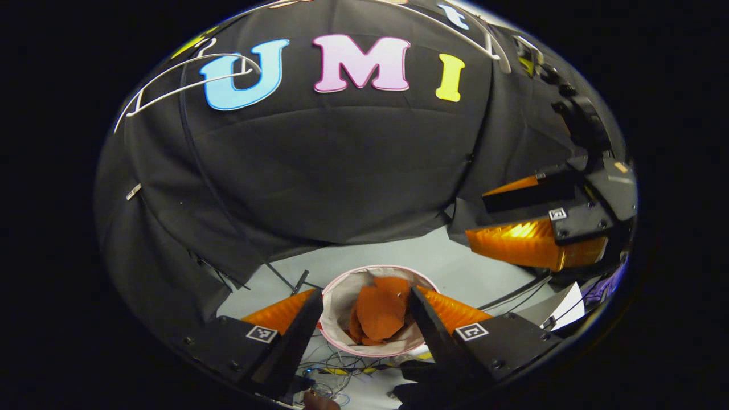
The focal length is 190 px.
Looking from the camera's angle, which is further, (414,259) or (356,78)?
(414,259)

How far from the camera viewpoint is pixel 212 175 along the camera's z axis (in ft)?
1.78

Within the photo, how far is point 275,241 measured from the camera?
3.255 ft

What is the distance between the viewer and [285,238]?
1.01 m

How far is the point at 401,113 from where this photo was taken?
625mm

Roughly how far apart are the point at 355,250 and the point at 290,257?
18.44 inches

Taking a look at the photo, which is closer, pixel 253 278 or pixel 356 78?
pixel 356 78

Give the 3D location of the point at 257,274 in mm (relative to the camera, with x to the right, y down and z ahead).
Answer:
(-773, 545, 1073)

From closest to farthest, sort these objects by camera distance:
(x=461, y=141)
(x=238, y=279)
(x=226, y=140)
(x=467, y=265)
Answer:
1. (x=226, y=140)
2. (x=461, y=141)
3. (x=238, y=279)
4. (x=467, y=265)

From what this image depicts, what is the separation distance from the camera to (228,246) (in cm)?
84.1

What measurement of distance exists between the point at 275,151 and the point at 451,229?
128.2cm

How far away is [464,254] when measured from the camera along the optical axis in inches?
46.28

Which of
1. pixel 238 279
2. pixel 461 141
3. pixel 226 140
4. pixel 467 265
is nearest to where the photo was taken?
pixel 226 140

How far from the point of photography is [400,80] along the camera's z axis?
0.52 meters

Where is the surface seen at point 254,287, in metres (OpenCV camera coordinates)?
(-0.765, 0.632, 0.996)

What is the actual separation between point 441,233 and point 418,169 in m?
0.72

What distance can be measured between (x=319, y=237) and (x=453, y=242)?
3.198 ft

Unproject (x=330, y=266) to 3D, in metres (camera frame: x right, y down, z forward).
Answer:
(-0.218, 0.433, 1.122)

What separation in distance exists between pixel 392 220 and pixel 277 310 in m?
1.01

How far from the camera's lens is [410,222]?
1151mm

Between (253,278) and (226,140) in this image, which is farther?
(253,278)

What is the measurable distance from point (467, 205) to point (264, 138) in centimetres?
121.9

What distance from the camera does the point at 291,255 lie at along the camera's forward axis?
3.810 ft
